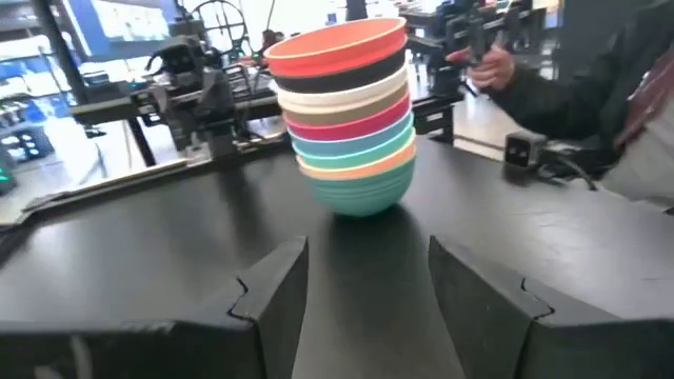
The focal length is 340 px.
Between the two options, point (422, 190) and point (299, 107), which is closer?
point (299, 107)

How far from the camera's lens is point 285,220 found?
468mm

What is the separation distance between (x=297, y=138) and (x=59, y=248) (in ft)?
1.365

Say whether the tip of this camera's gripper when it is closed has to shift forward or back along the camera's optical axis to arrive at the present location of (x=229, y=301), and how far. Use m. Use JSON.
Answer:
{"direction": "back", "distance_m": 0.045}

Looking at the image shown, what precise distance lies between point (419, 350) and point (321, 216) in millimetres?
242

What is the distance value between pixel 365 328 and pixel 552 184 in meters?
0.319

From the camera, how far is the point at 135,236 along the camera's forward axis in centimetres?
50.0

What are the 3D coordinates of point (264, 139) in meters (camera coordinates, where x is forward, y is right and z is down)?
(0.785, -0.172, -0.124)

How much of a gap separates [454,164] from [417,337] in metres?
0.342

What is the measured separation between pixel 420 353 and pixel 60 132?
6471mm

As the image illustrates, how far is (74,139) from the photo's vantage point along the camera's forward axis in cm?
516.3

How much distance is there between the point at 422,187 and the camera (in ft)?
1.599

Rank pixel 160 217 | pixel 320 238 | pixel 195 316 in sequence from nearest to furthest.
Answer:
pixel 195 316
pixel 320 238
pixel 160 217

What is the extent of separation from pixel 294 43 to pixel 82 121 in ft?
3.526

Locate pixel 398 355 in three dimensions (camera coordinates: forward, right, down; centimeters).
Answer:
(25.1, 4.4, 12.0)

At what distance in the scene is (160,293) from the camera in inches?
14.45

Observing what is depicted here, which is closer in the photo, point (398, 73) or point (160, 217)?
point (398, 73)

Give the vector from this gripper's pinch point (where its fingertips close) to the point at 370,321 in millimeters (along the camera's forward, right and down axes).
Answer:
(175, 15, 88)

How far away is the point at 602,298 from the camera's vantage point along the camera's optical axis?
10.43 inches

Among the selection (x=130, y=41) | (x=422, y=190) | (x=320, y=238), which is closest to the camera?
(x=320, y=238)

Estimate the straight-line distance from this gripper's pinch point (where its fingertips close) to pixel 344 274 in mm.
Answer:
243

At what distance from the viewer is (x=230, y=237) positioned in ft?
1.480

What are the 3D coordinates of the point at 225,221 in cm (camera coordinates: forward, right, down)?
(49.5, -16.5, 4.1)

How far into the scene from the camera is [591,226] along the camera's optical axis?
13.61 inches

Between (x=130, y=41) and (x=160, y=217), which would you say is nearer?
(x=160, y=217)

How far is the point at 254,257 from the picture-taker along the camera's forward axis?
0.400 meters

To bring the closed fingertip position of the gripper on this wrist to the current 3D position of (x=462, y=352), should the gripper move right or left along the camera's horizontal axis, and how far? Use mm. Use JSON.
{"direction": "right", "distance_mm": 21}
